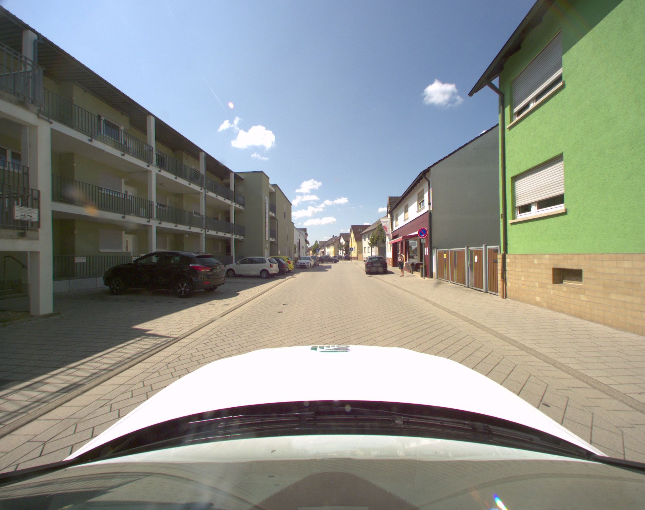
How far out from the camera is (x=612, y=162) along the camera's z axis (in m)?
4.58

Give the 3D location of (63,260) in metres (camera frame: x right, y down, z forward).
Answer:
(-10.50, 0.26, 9.61)

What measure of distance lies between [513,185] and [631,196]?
10.9 ft

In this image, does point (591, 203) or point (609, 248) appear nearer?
point (609, 248)

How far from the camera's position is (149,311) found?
6.58 meters

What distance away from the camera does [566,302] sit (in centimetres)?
553

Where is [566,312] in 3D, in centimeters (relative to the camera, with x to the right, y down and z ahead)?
(549, 133, 552)

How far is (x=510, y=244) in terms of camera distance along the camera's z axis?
7.45m

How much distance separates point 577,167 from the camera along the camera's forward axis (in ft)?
17.3

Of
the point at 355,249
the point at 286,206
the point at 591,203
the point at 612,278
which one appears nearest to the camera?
the point at 612,278

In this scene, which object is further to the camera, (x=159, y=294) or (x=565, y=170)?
(x=159, y=294)

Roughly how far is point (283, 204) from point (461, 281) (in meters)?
26.4

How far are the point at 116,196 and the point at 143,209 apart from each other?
8.67 feet

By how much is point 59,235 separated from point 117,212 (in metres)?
2.57

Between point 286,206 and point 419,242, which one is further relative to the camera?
point 286,206

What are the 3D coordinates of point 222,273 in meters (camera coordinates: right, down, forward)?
(-4.25, 0.81, 9.84)

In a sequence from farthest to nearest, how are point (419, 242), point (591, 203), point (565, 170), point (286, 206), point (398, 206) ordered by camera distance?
point (286, 206) > point (398, 206) > point (419, 242) > point (565, 170) > point (591, 203)

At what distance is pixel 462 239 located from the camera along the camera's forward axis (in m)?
14.3

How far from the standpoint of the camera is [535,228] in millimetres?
6492

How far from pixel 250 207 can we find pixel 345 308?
2150cm

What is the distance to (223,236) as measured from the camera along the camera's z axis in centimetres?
2217

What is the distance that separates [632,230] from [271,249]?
28.4m

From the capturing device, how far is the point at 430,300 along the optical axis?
7791 mm
